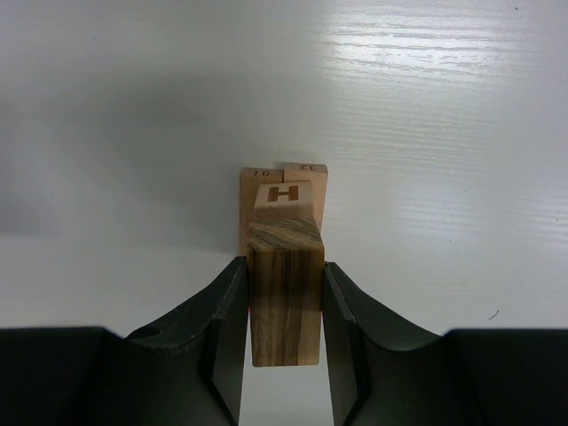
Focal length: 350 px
Find the depth of the surface at (158, 31).
(A) 17.5 cm (B) 63.3 cm (C) 120.4 cm (D) 33.3 cm
=> A
Find the depth of the surface at (248, 163).
(A) 20.8 cm (B) 31.1 cm
=> A
Find the depth of the surface at (118, 164).
(A) 20.9 cm (B) 11.6 cm (C) 6.4 cm
=> A
Find the depth of the surface at (477, 169).
(A) 31.1 cm (B) 20.7 cm
=> B
